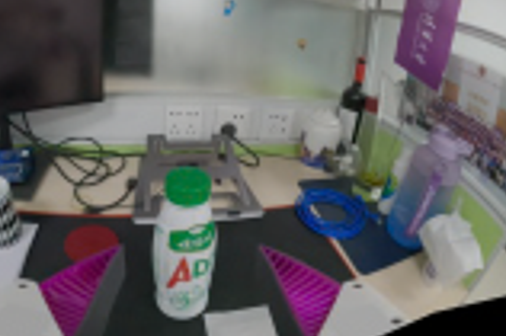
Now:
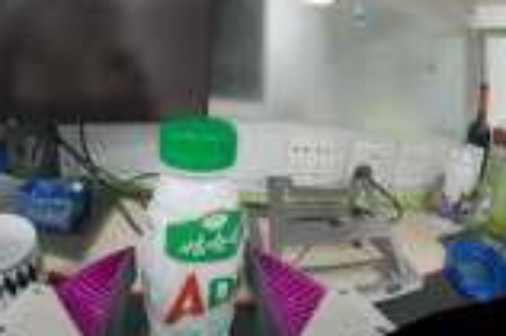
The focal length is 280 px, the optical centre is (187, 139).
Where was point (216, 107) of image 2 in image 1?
[113, 84]
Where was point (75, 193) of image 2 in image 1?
[24, 158]
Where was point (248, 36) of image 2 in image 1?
[135, 33]
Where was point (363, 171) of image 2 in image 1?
[227, 128]
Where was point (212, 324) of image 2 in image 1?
moved
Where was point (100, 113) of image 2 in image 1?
[34, 102]
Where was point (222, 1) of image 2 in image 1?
[116, 7]
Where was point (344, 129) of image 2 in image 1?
[213, 96]
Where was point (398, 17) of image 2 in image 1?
[270, 4]
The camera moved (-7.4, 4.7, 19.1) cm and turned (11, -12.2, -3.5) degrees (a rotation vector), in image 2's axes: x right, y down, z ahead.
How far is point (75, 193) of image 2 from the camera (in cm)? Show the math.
Match in image 1: (24, 158)
Lens distortion: too large to triangulate
Depth ≈ 37.8 cm
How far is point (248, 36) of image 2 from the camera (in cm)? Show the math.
Match in image 1: (135, 33)
Lens distortion: too large to triangulate
Depth ≈ 42.9 cm
